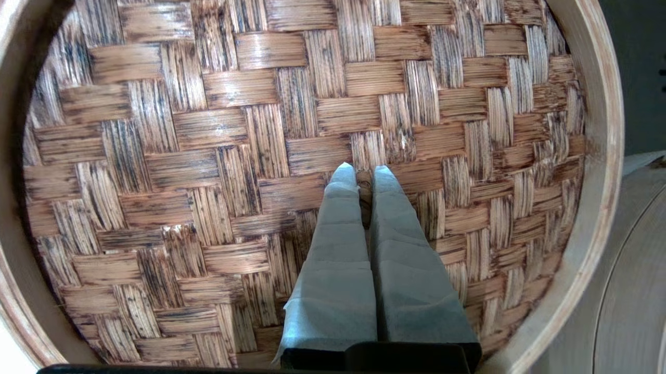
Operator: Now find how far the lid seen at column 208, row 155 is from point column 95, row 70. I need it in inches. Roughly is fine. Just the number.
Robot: 2
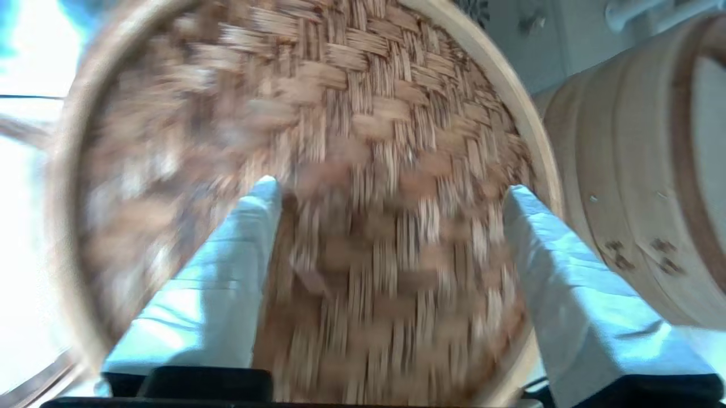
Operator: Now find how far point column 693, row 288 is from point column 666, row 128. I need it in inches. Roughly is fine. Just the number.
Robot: 4
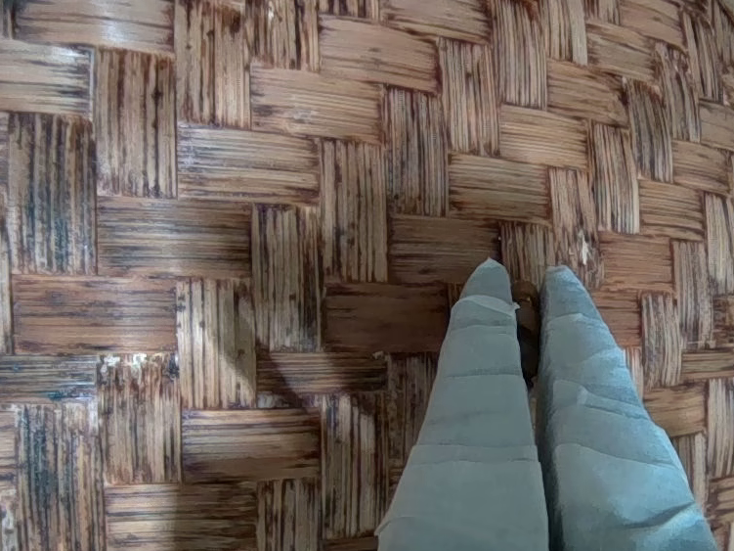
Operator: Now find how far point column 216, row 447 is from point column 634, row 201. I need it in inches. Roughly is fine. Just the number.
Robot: 4
